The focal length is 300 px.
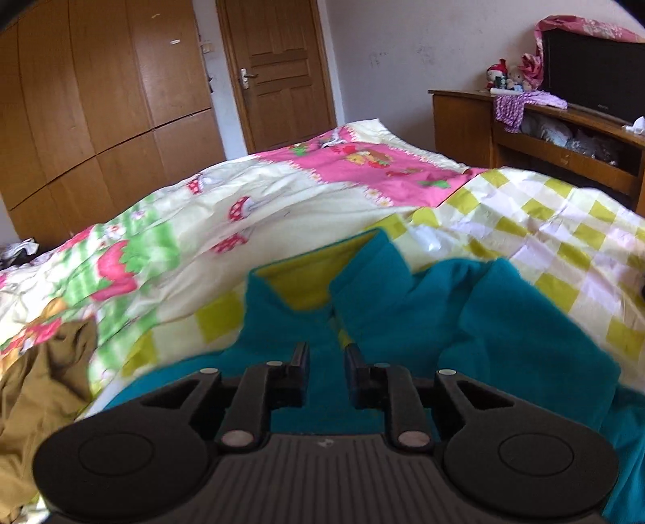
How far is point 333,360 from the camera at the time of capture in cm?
24.4

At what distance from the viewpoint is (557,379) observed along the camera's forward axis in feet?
0.57

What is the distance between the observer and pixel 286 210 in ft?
1.41

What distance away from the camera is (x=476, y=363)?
8.11 inches

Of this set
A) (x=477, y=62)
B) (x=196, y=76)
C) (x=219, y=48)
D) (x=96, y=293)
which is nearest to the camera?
(x=96, y=293)

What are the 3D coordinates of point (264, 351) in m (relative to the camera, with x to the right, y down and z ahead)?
(-0.053, 0.062, 0.254)

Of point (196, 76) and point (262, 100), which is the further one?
point (262, 100)

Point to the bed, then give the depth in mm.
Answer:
(564, 226), 385 mm

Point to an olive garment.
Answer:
(44, 387)

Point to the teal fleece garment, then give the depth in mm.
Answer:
(402, 306), 268 mm

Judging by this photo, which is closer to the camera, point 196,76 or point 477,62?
point 477,62

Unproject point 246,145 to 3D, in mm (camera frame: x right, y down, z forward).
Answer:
(-679, -1168, 2339)

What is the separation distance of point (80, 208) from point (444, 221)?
2115 mm

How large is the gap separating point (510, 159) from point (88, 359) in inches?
55.73

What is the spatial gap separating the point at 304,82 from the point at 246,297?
105.74 inches

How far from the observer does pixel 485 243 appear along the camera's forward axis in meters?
0.38

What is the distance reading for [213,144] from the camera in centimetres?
176.9

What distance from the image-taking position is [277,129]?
2.40 m

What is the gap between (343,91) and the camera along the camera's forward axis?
7.919ft

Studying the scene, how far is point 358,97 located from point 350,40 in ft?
1.83
